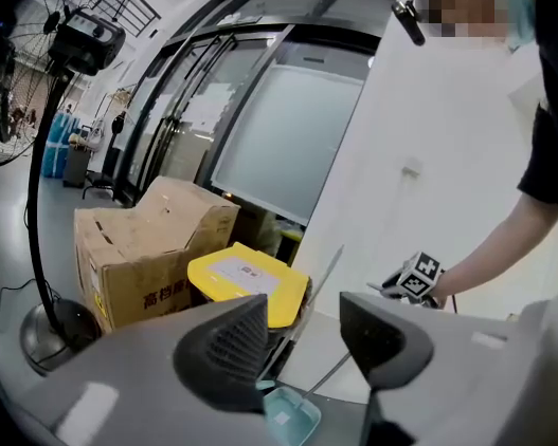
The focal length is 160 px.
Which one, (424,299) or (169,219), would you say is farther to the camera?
(169,219)

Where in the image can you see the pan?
(290,417)

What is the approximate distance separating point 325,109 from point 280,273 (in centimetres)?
119.7

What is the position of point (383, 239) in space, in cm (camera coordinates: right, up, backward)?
(48.8, -8.2, -65.0)

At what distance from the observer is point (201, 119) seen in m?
1.339

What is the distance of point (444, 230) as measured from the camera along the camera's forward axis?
0.550m

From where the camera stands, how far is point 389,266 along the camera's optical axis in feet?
2.114

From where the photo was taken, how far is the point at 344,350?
514mm

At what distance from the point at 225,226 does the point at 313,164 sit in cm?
72.4

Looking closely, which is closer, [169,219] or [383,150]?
[383,150]

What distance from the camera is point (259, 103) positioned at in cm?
119.6

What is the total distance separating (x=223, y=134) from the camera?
1179 mm

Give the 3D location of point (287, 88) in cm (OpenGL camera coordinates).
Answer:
(3.5, 115.8, -112.2)

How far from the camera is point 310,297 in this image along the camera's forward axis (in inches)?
22.40

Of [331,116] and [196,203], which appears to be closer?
[196,203]

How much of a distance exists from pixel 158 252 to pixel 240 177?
86.3 centimetres

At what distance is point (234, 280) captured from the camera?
1.562 ft

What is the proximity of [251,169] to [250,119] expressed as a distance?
1.498 feet
